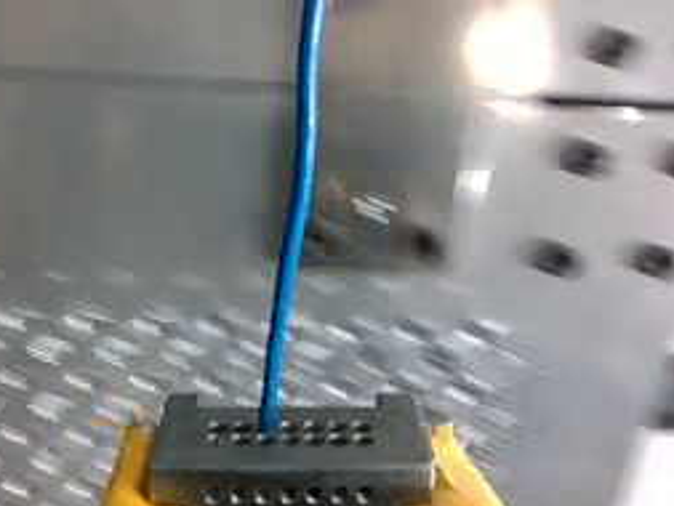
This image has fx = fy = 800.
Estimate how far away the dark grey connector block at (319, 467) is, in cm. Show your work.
True size ≈ 4.0 cm
Edges: (150, 467), (432, 467)
Size in pixels = 432 - 150 = 282 px
Distance from the camera = focal length × true size / size in pixels = 800 × 4.0 / 282 = 11.3 cm
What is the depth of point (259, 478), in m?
0.113
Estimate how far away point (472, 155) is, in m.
0.221
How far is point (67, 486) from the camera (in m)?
0.261
